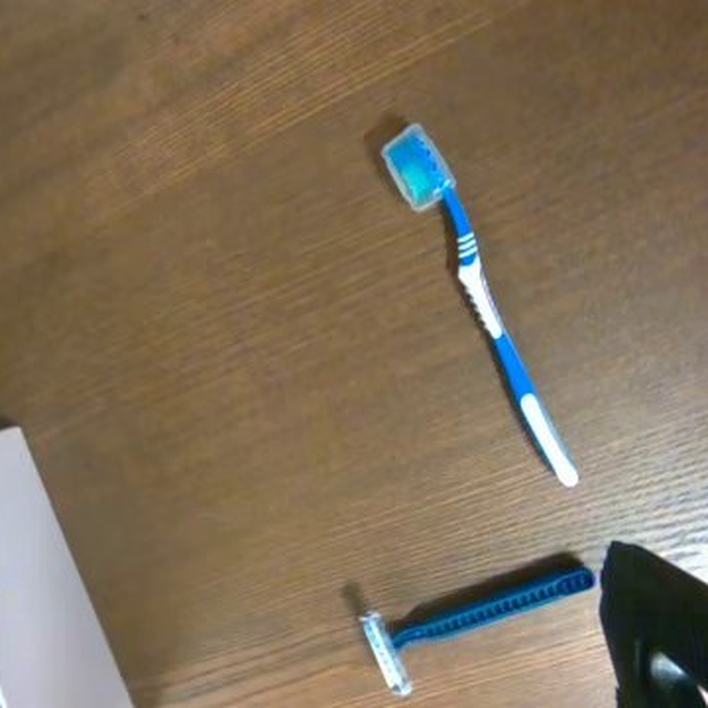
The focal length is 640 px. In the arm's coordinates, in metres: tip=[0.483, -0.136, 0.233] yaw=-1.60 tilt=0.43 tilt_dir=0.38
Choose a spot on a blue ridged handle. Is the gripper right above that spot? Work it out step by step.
Blue ridged handle: at (555, 587)
Where the gripper would land: (347, 402)
Offset right in the image: about 0.103 m
Offset up in the image: about -0.087 m
Image right, in the arm's axes = (cos(yaw), sin(yaw)) = (cos(-1.60), sin(-1.60)) = (-0.029, -1.000)
Image up, in the arm's axes = (-sin(yaw), cos(yaw)) = (1.000, -0.029)
Move = offset right * image right + offset up * image up = 0.103 * (-0.029, -1.000) + (-0.087) * (1.000, -0.029) = (-0.090, -0.100) m
Goal = tip + move = (0.483, -0.136) + (-0.090, -0.100) = (0.393, -0.236) m
Length of the move = sqrt((-0.090)^2 + (-0.100)^2) = 0.135 m
Lined up (within 0.02 m)? 0.135 >= 0.02, so no
